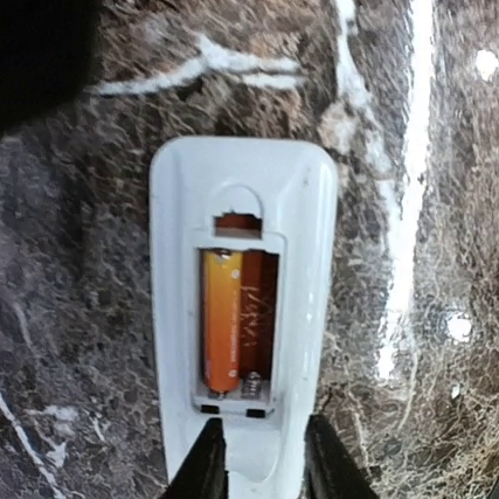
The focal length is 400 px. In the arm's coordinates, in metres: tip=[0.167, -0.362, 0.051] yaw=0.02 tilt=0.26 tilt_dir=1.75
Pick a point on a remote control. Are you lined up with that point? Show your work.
Remote control: pixel (244, 324)
Spot straight below the gripper: (269, 399)
Gap right in the image ≈ -0.008 m
Gap up in the image ≈ 0.023 m
Image right, in the arm's axes = (cos(yaw), sin(yaw)) = (cos(0.02), sin(0.02)) = (1.000, 0.020)
Image up, in the arm's axes = (-sin(yaw), cos(yaw)) = (-0.020, 1.000)
Move = gap right × image right + gap up × image up = -0.008 × (1.000, 0.020) + 0.023 × (-0.020, 1.000) = (-0.008, 0.023) m
Goal = tip + move = (0.167, -0.362) + (-0.008, 0.023) = (0.159, -0.339) m
Distance to move = √((-0.008)² + 0.023²) = 0.024 m
Lined up (within 0.02 m)? 0.024 ≥ 0.02, so no
